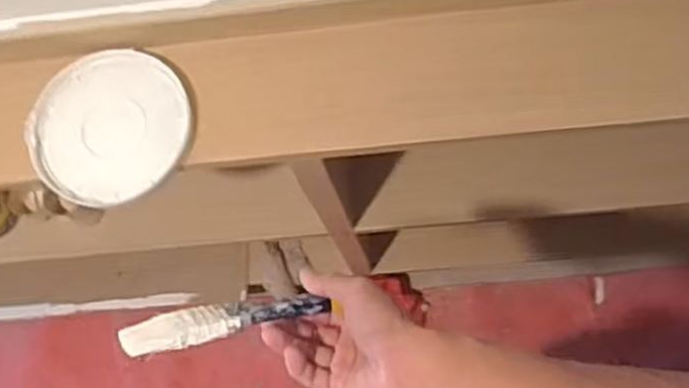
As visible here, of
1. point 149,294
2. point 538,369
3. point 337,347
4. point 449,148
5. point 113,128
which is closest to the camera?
point 538,369

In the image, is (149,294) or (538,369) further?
(149,294)

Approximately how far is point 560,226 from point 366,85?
1.661 feet

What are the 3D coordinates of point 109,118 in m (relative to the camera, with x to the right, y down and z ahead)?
(-0.255, -0.082, 0.808)

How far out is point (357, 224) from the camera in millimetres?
1110

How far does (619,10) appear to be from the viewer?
1481mm

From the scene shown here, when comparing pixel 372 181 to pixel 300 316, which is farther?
pixel 372 181

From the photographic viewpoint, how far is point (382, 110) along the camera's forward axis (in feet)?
4.67

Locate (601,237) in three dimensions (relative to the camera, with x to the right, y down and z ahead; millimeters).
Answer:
(533, 90, 1541)

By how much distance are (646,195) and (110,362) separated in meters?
1.19

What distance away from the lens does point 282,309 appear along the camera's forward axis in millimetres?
568

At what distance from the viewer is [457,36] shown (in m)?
1.38

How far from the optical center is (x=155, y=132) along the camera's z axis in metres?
0.80

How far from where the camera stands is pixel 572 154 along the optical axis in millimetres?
1595

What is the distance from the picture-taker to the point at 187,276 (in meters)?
1.49

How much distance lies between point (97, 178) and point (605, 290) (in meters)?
1.13

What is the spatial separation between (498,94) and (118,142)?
0.96 meters

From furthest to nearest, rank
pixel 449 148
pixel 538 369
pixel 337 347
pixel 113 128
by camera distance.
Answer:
pixel 449 148 > pixel 113 128 > pixel 337 347 > pixel 538 369

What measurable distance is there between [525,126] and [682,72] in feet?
1.08

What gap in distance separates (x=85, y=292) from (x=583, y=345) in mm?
1025

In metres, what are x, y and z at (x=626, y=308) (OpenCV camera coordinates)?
(0.584, 0.238, 1.546)

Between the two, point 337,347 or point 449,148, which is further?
point 449,148

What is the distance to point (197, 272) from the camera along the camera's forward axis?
58.08 inches
